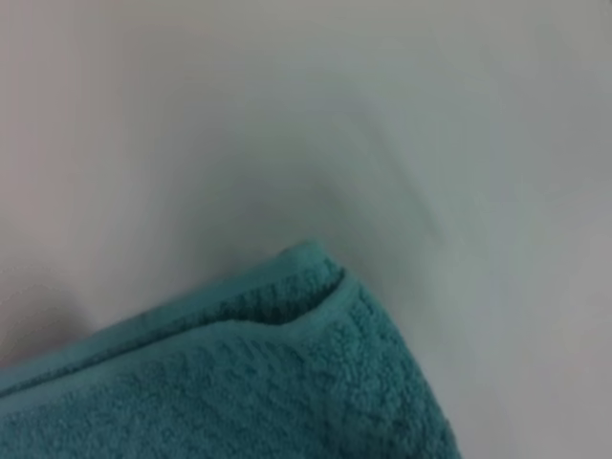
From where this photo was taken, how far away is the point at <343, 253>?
Approx. 250 millimetres
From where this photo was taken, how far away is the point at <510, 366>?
Approx. 276 millimetres
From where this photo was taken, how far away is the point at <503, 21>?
Approx. 310 millimetres
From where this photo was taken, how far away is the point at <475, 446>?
Approx. 261 millimetres
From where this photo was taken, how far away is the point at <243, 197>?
Approx. 235 millimetres
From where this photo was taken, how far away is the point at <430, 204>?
Approx. 273 millimetres
